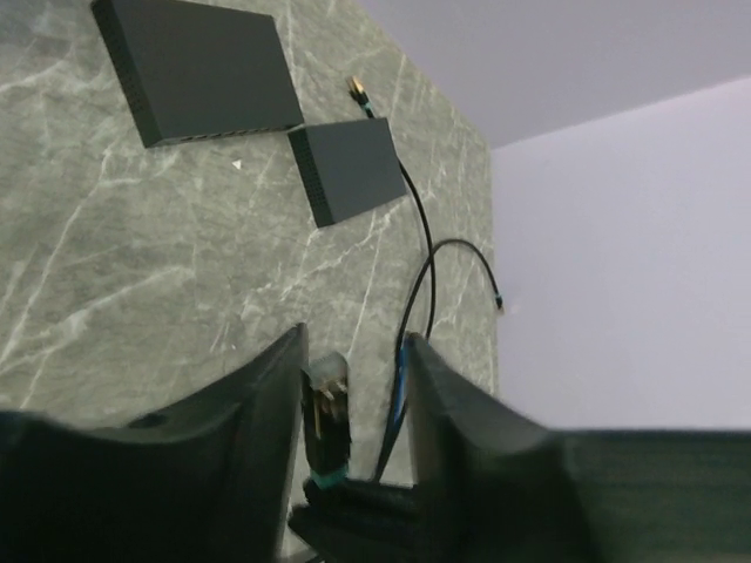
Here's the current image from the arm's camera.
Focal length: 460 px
If the image centre were the origin and the x-axis pointed right, would the black TP-LINK switch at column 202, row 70's x value be positive or negative?
Negative.
Suppose the planner flips the frame vertically. Which side, right or left, holds the black TP-LINK switch?
Left.
